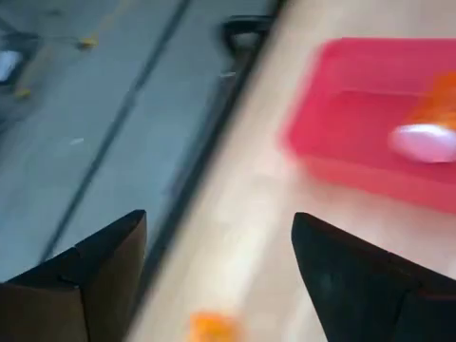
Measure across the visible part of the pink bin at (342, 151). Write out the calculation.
Physical size ≈ 13.9 cm
Edges: (390, 39), (390, 196)
Apparent size = 196 - 39 = 157 px
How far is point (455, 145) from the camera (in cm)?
25.1
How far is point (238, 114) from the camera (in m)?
0.399
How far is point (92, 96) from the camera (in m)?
2.067
